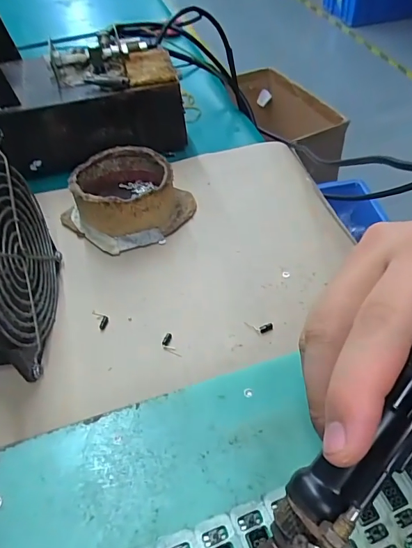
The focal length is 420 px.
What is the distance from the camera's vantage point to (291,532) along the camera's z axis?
13.2 centimetres

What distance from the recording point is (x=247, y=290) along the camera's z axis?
317mm

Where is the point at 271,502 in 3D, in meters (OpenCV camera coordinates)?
(0.030, 0.104, 0.182)

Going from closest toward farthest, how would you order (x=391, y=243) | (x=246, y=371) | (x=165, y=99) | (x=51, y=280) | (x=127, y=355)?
(x=391, y=243)
(x=246, y=371)
(x=127, y=355)
(x=51, y=280)
(x=165, y=99)

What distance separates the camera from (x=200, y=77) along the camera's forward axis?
1.889ft

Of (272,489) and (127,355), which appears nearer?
(272,489)

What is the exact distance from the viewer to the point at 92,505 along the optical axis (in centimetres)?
17.7

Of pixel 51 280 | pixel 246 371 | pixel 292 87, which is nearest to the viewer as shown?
pixel 246 371

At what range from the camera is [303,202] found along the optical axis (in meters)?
0.386

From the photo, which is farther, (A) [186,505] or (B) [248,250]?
(B) [248,250]

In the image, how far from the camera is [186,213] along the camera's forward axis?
37.4 centimetres

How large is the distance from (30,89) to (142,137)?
4.24 inches

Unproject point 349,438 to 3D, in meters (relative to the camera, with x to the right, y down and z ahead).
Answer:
(0.045, 0.052, 0.126)

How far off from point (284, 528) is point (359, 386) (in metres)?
0.054

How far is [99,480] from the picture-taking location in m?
0.184

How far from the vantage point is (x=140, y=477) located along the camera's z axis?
0.186 m

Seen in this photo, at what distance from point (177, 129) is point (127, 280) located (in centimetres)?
18.4

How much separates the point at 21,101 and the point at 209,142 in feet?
0.615

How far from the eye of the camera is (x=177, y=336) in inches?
11.42

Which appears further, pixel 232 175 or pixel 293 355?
pixel 232 175

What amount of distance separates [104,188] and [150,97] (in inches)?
3.76

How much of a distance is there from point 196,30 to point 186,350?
1.146 feet

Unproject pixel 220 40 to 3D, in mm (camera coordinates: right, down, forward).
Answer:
(17, -246, 460)
